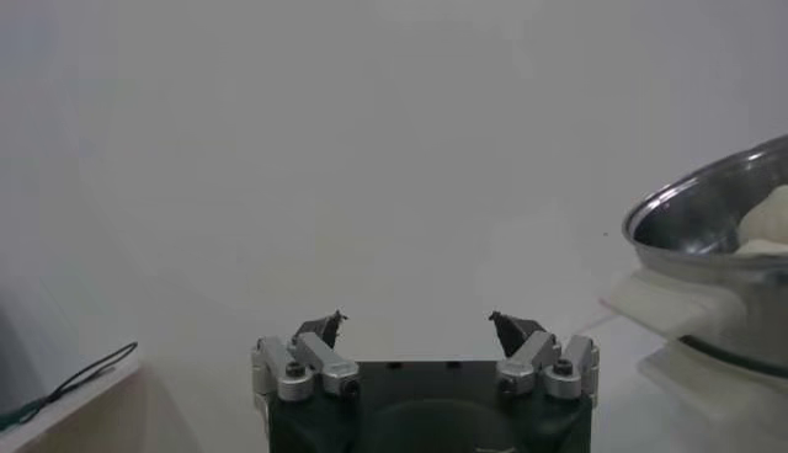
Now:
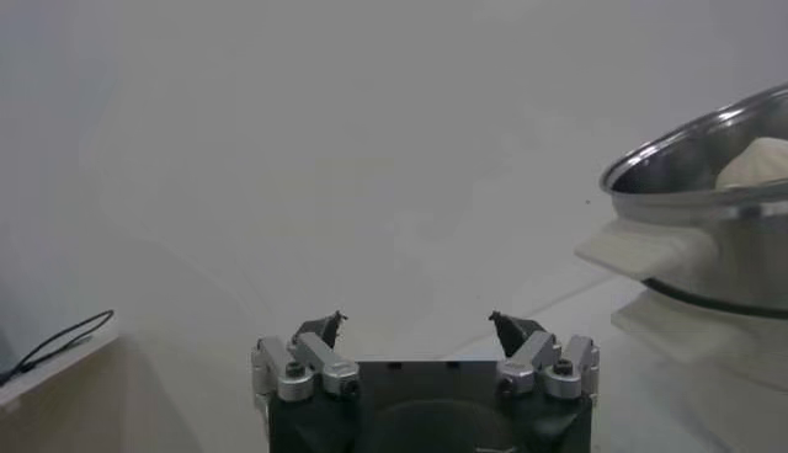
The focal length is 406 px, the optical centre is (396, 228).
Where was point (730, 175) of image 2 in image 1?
[753, 224]
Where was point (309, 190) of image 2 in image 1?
[330, 223]
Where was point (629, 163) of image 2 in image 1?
[650, 206]
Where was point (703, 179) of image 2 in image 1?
[724, 222]
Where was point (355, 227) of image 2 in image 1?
[374, 259]
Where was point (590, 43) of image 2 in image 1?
[605, 79]
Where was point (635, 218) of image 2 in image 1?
[660, 271]
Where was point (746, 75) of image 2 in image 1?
[762, 108]
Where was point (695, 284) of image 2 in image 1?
[723, 341]
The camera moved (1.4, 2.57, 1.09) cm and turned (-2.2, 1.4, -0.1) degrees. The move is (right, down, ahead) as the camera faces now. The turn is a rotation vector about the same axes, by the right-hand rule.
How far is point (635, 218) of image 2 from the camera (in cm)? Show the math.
Match in image 1: (660, 271)
Lens distortion: small
With the camera's turn undone = (660, 271) rotated by (2.2, -1.4, 0.1) degrees = (645, 255)
Shift in y = 255 - 218 = 37 px
Pixels from centre = 255 - 228 = 27 px
Depth = (focal length · move down - pixels from centre · move ahead) / shift = (406 · 2.57 - 27 · 1.09) / 37 = (1043.42 - 29.43) / 37 = 1013.99 / 37 = 27.4 cm
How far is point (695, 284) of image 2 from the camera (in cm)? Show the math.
Match in image 1: (723, 341)
Lens distortion: small
With the camera's turn undone = (723, 341) rotated by (2.2, -1.4, 0.1) degrees = (704, 323)
Shift in y = 323 - 284 = 39 px
Pixels from centre = 323 - 228 = 95 px
Depth = (focal length · move down - pixels from centre · move ahead) / shift = (406 · 2.57 - 95 · 1.09) / 39 = (1043.42 - 103.55) / 39 = 939.87 / 39 = 24.1 cm
